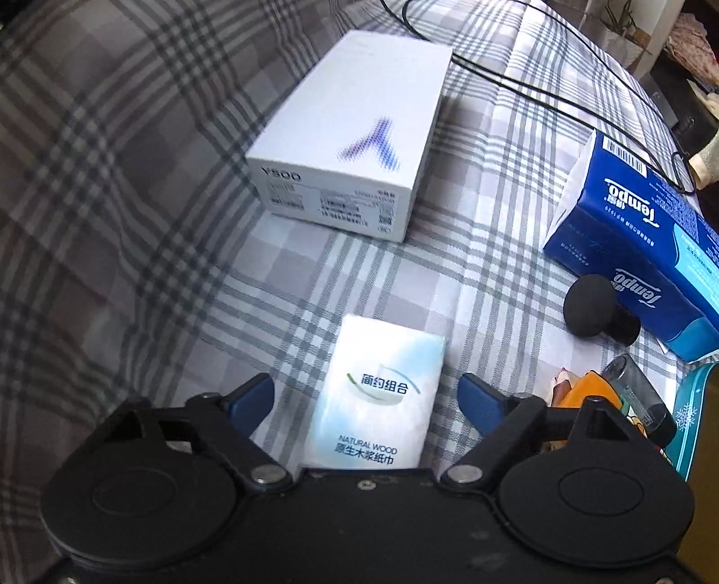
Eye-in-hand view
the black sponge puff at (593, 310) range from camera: 15.7 cm
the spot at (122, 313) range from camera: 13.3 cm
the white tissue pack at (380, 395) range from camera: 14.1 cm
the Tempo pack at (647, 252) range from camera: 14.0 cm
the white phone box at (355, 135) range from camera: 16.8 cm
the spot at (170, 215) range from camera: 16.1 cm
